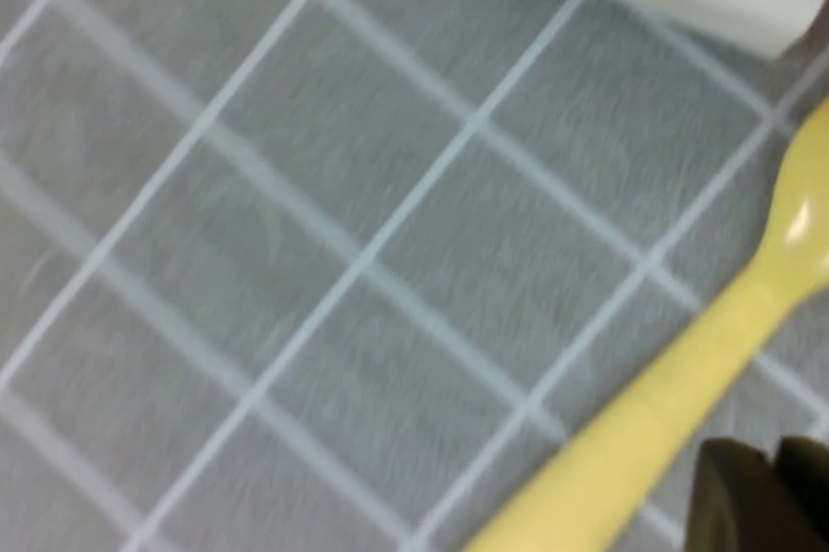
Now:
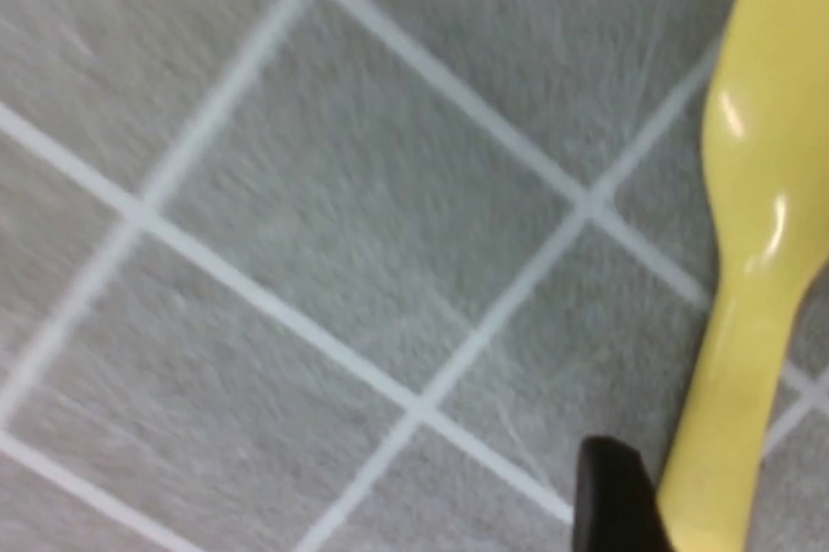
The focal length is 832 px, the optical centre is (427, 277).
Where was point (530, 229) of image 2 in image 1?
[605, 282]
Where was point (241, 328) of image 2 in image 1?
[414, 339]
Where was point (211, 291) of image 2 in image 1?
[398, 313]
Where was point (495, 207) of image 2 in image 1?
[580, 267]
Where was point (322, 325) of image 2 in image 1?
[465, 340]
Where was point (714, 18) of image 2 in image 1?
[727, 149]
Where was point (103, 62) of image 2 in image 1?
[350, 176]
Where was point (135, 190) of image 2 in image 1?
[360, 249]
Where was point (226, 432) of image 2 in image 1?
[400, 410]
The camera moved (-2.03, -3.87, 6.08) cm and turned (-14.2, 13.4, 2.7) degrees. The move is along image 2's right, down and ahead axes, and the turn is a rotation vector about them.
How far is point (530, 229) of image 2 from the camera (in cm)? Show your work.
Match in image 1: (605, 282)
Lens distortion: small
With the camera's turn undone = (605, 282) rotated by (14.2, -13.4, -2.7) degrees = (404, 69)
Disparity in y = 69 − 229 = -160 px
Pixels from centre = 69 − 277 = -208 px
Depth = (focal length × move down − pixels from centre × move ahead) / disparity = (832 × (-3.87) − (-208) × 6.08) / (-160) = (-3219.84 − (-1264.64)) / (-160) = -1955.2 / (-160) = 12.2 cm
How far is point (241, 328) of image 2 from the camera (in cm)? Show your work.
Match in image 1: (414, 339)
Lens distortion: small
With the camera's turn undone = (414, 339) rotated by (14.2, -13.4, -2.7) degrees = (211, 134)
Disparity in y = 134 − 328 = -194 px
Pixels from centre = 134 − 277 = -143 px
Depth = (focal length × move down − pixels from centre × move ahead) / disparity = (832 × (-3.87) − (-143) × 6.08) / (-194) = (-3219.84 − (-869.44)) / (-194) = -2350.4 / (-194) = 12.1 cm
